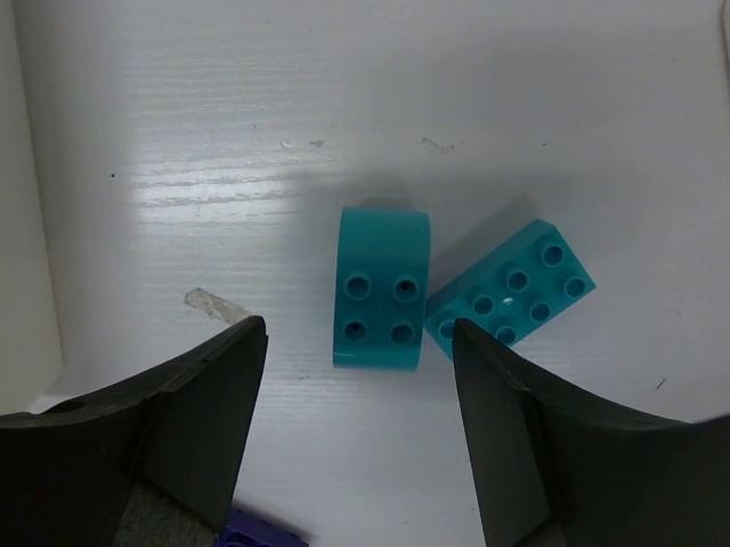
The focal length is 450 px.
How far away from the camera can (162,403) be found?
7.8 centimetres

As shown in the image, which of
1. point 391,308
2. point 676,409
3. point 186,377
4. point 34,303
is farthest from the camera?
point 676,409

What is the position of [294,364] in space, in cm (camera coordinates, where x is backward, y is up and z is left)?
(-20.1, -4.2, 3.6)

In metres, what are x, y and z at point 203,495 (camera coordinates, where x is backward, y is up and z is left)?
(-0.094, -0.048, 0.036)

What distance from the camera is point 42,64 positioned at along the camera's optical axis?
6.64 inches

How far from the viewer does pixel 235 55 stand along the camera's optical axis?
16.8 centimetres

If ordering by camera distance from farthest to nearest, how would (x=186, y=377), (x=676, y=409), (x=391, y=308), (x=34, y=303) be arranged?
1. (x=676, y=409)
2. (x=34, y=303)
3. (x=391, y=308)
4. (x=186, y=377)

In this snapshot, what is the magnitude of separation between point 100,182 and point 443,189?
0.456 feet

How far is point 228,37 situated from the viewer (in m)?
0.17

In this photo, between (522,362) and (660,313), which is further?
(660,313)

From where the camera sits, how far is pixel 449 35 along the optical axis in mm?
167

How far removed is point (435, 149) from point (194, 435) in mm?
134

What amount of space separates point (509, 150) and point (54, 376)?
216mm

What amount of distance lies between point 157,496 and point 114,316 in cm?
14.4

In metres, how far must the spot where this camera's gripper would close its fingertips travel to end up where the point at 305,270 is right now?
0.05

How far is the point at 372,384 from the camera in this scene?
204 millimetres

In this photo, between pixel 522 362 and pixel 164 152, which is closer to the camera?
pixel 522 362

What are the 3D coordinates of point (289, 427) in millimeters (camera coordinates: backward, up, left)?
(-210, -74, 40)

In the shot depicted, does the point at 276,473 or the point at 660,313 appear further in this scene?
the point at 276,473

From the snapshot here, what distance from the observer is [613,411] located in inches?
2.88

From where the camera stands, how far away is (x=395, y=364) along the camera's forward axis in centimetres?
16.1

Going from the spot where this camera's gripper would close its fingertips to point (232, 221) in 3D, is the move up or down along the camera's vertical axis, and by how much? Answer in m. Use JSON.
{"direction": "up", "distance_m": 0.039}

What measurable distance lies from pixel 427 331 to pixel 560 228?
7.1 centimetres

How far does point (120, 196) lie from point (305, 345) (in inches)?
3.88

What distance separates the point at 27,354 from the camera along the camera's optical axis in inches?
6.84

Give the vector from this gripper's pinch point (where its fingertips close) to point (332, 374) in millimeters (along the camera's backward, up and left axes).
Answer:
(-54, -28, 13)

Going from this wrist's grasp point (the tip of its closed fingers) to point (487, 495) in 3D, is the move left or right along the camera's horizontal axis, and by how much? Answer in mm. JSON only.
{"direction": "right", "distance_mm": 31}
